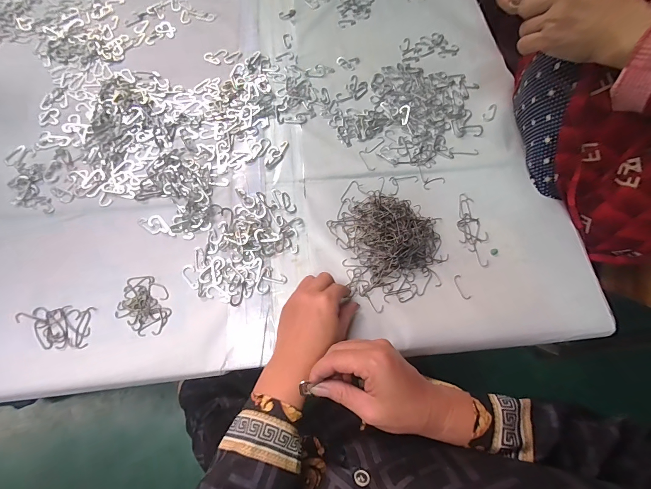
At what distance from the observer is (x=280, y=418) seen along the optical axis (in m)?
0.293

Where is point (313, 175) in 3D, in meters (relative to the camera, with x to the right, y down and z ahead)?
(-0.018, -0.107, 0.493)

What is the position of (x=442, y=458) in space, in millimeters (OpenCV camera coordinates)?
(93, 170, 252)

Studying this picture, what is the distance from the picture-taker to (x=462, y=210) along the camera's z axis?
0.475 m

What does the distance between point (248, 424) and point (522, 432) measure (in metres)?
0.240

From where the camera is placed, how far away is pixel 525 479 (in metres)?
0.207

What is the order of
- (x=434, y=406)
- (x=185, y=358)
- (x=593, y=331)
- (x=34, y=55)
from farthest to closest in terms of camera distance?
(x=34, y=55) > (x=593, y=331) > (x=185, y=358) > (x=434, y=406)

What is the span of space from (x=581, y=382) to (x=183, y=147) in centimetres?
153.7

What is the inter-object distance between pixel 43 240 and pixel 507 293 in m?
0.642

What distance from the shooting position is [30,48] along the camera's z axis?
58.0 centimetres

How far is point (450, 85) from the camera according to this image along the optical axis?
56.5cm

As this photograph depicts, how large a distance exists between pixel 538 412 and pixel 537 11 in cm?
41.0

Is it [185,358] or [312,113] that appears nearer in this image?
[185,358]

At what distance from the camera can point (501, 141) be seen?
0.518 m

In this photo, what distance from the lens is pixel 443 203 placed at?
0.476 metres

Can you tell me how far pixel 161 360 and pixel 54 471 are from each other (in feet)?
3.701

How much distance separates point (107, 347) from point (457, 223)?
494 millimetres

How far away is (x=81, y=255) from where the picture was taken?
42.9cm

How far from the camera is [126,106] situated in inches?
20.31

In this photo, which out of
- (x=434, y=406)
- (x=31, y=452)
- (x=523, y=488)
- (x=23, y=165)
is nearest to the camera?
(x=523, y=488)

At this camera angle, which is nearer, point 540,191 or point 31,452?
point 540,191

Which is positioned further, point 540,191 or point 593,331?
point 540,191

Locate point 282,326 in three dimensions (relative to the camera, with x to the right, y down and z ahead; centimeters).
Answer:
(-4.8, 9.1, 35.4)
